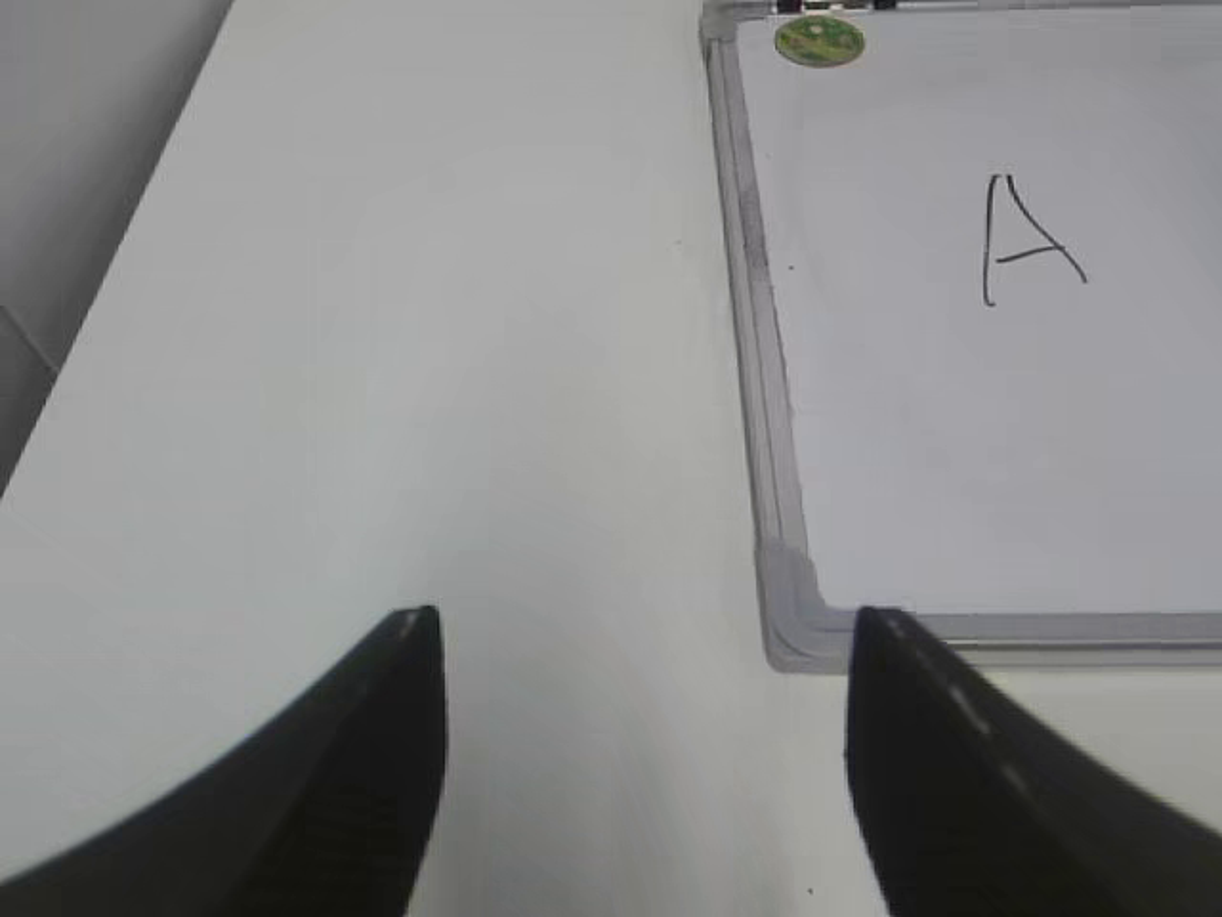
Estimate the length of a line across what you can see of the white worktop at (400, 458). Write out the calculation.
Real size ≈ 31.6 cm
Edge pixels: (25, 458), (741, 458)
Size in pixels = 741 - 25 = 716 px
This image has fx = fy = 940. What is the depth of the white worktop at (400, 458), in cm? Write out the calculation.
Depth = focal length · real size / size in pixels = 940 · 31.6 / 716 = 41.5 cm
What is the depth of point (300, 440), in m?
0.42
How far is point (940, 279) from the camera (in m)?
0.47
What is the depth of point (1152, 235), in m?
0.48
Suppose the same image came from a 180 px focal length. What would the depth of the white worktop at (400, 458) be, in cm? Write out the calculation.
Depth = focal length · real size / size in pixels = 180 · 31.6 / 716 = 7.9 cm
